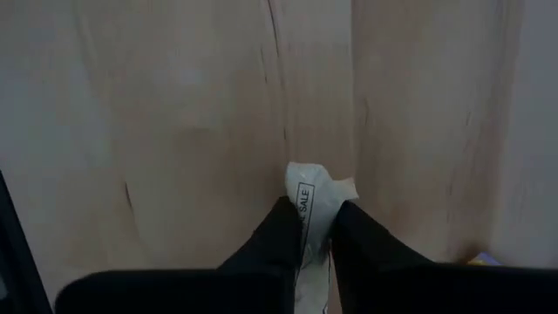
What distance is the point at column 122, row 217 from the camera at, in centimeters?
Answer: Approximately 11.2 cm.
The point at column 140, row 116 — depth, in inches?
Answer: 4.0 in from the camera.
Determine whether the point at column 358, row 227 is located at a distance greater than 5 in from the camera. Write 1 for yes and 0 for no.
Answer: 0
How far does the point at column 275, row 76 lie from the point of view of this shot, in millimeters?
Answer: The point at column 275, row 76 sits about 93 mm away.
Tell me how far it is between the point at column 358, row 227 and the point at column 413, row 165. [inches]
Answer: 1.4 in or so.
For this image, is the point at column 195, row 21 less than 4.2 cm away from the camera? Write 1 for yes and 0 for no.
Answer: 0
